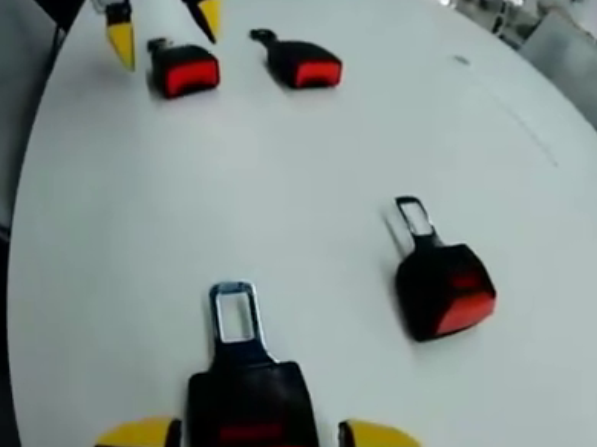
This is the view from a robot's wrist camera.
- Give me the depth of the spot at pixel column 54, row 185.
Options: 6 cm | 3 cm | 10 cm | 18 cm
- 18 cm
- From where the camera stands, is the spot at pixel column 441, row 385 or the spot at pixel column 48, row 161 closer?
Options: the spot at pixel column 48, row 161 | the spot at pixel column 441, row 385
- the spot at pixel column 441, row 385
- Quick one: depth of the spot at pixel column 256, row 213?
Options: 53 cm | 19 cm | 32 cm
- 19 cm
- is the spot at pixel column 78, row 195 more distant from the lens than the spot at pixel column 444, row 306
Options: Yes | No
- Yes
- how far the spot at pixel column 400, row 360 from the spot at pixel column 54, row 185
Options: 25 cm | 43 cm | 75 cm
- 25 cm
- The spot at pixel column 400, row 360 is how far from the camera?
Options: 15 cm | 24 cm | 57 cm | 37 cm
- 15 cm
